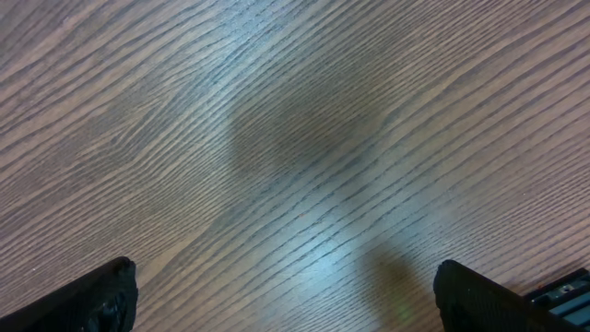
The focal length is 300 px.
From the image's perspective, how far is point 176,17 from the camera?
0.187m

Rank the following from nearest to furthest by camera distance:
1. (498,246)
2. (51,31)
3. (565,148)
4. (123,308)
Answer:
1. (123,308)
2. (51,31)
3. (565,148)
4. (498,246)

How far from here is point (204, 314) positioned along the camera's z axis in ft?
0.830

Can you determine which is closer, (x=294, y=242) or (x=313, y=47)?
(x=313, y=47)

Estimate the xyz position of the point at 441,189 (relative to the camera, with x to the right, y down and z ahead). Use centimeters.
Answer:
(11.1, 1.8, 22.2)

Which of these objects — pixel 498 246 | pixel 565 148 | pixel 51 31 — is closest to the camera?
pixel 51 31

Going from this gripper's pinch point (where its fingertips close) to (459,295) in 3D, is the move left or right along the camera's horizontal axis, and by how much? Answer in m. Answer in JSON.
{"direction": "right", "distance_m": 0.047}

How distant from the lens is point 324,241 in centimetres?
23.4

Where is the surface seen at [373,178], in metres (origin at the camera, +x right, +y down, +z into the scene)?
(0.060, 0.010, 0.219)

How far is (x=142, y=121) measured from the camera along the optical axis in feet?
0.674

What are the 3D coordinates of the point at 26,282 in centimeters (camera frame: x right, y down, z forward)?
(-21.7, 9.6, 24.2)

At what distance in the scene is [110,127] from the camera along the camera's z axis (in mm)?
206

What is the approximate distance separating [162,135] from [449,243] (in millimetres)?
232

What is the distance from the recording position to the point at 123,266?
8.7 centimetres

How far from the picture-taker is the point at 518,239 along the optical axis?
0.772 ft

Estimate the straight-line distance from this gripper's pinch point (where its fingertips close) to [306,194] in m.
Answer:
0.129

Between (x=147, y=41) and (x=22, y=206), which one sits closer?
(x=147, y=41)

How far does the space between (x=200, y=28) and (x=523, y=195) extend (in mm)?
260

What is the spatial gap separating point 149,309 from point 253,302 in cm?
8.8

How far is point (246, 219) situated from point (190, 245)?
51 millimetres

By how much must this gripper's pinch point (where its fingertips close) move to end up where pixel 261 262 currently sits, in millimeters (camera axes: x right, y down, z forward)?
(-25, 43, 144)

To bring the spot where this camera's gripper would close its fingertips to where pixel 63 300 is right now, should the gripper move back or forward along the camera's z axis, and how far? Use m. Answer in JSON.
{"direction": "back", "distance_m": 0.029}

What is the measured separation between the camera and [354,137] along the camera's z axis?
21.0 cm

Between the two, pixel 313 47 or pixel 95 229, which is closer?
pixel 313 47

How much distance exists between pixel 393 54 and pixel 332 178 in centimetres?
9.3

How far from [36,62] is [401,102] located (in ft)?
0.798

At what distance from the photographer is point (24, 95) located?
0.654 ft
